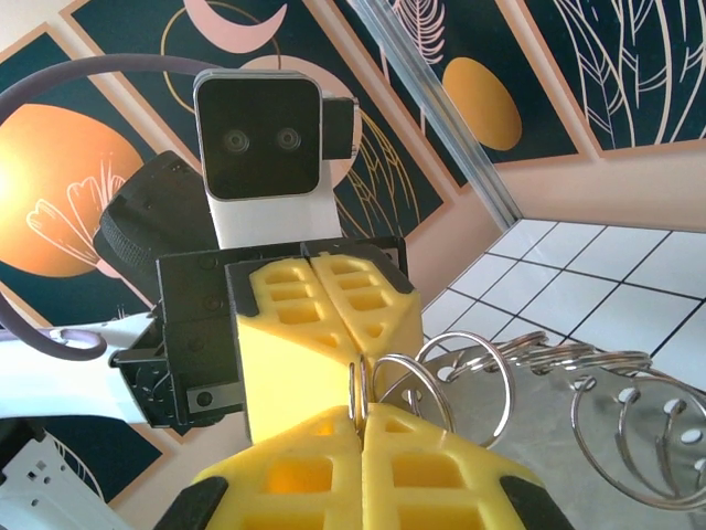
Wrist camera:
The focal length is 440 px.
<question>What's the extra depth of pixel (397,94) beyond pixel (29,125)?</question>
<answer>156mm</answer>
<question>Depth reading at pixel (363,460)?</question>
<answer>68mm</answer>
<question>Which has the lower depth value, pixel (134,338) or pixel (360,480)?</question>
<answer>Pixel (360,480)</answer>
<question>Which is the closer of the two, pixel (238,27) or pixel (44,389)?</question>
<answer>Pixel (44,389)</answer>
